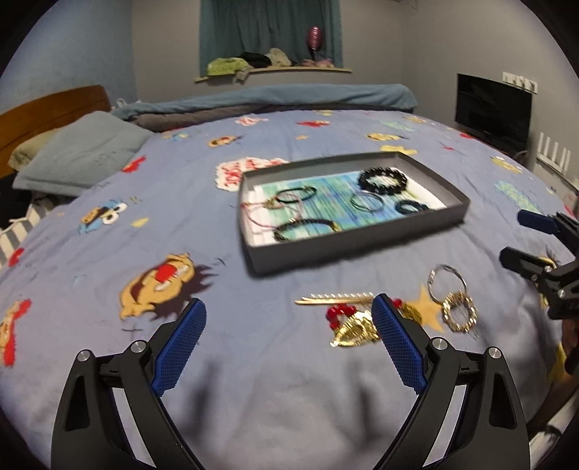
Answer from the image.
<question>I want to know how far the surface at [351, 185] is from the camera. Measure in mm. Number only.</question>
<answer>339</answer>
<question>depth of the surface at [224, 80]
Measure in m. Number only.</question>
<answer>1.722</answer>
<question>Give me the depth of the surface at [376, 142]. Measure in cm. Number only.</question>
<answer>53.1</answer>
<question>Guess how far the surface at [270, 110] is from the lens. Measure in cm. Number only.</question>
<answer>103.0</answer>
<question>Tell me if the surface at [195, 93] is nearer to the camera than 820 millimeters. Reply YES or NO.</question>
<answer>NO</answer>
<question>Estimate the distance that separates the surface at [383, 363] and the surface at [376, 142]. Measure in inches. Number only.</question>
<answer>21.9</answer>
